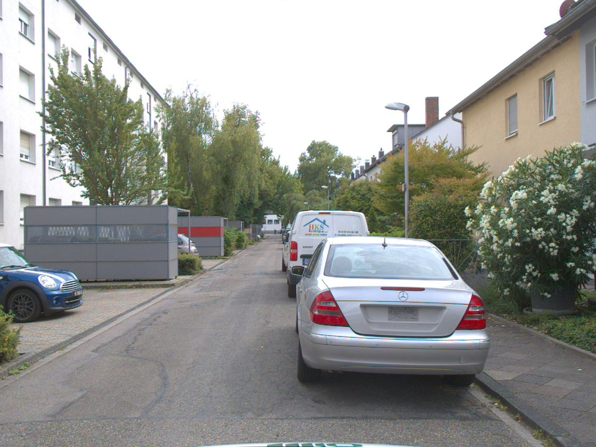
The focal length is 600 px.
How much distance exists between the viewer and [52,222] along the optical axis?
1862 centimetres

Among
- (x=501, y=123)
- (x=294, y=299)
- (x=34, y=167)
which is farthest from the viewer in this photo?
(x=34, y=167)

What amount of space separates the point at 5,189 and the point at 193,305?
53.0 ft

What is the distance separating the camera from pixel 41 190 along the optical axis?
29.4m

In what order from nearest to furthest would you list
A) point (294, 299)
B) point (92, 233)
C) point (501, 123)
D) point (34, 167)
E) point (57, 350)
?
1. point (57, 350)
2. point (294, 299)
3. point (92, 233)
4. point (501, 123)
5. point (34, 167)

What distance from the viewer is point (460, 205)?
14848 millimetres

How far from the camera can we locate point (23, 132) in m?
27.8

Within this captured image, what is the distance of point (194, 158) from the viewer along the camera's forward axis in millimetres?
49851

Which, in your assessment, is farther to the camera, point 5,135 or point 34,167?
point 34,167

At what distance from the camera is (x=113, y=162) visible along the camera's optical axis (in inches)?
907

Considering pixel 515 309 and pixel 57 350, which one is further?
pixel 515 309

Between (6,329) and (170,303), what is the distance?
6.84 m

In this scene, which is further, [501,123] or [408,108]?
[501,123]

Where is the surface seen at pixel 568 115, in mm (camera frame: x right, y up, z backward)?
(6826, 2602, -15333)

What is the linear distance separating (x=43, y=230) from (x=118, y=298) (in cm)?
506

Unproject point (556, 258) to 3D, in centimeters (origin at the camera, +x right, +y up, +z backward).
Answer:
(380, -49, -895)

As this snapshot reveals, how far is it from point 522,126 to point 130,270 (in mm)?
12915

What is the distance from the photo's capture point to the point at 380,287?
208 inches

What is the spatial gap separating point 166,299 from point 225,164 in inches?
1393

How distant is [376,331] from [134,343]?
4.50 meters

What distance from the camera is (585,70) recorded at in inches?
570

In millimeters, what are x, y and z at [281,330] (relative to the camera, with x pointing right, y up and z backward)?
(-255, -1578, -9280)

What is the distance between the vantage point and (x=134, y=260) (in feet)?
61.3
